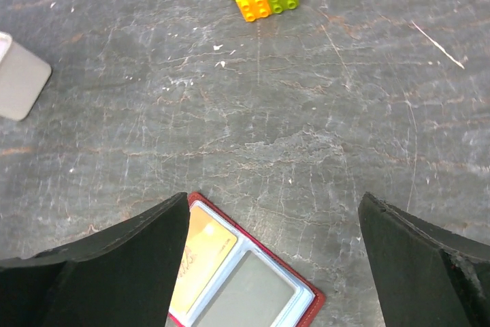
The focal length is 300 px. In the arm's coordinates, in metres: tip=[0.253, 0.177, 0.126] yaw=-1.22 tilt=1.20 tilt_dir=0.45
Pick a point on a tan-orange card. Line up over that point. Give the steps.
Tan-orange card: pixel (211, 241)
Going straight down, the gripper lands at: (309, 222)
Error right in the image ≈ -0.089 m
Error up in the image ≈ -0.015 m
Image right, in the arm's axes = (cos(yaw), sin(yaw)) = (cos(-1.22), sin(-1.22)) = (0.344, -0.939)
Image up, in the arm's axes = (-sin(yaw), cos(yaw)) = (0.939, 0.344)
Move = error right × image right + error up × image up = -0.089 × (0.344, -0.939) + (-0.015) × (0.939, 0.344) = (-0.045, 0.078) m
Target = tip + move = (0.253, 0.177) + (-0.045, 0.078) = (0.208, 0.255) m
Distance to move = √((-0.045)² + 0.078²) = 0.090 m
Already lined up (within 0.02 m)? 0.090 ≥ 0.02, so no
